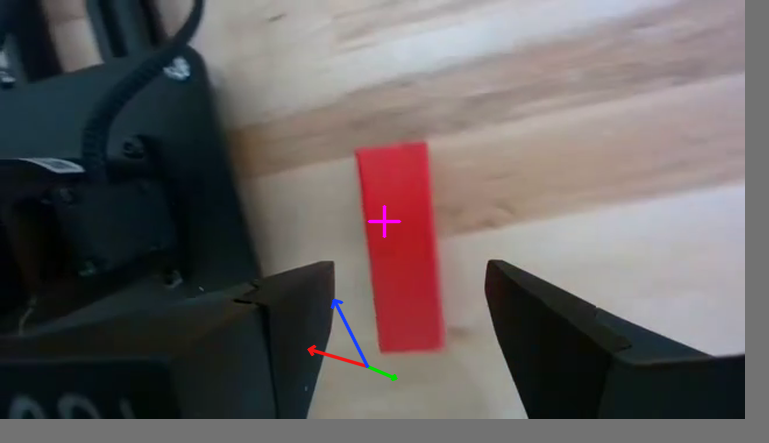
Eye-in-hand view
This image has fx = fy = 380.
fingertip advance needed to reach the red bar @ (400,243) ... 2 inches.
